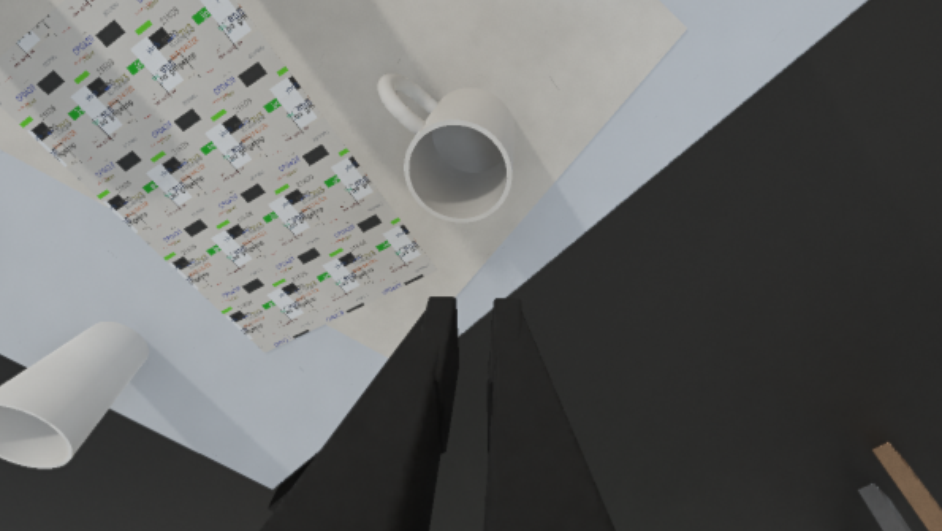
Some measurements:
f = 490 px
Question: Could you tell me how far to the left or right the sheet of paper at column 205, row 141 is from the fingers in millimetres? Number only. Use signs: + is right.
Answer: -233

Question: Need to know: does aligning with the mug at column 455, row 154 require a leftward move of the jaws? Write 1 for yes and 0 for no.
Answer: 1

Question: Tell me the sideways distance I'd have to cover to line up with point column 323, row 151. [millimetres] Number only. Count right as positive.
Answer: -142

Question: What is the depth gap between the gripper fingertips and the sheet of paper, along the approach direction only in millimetres? Number only.
Answer: 285

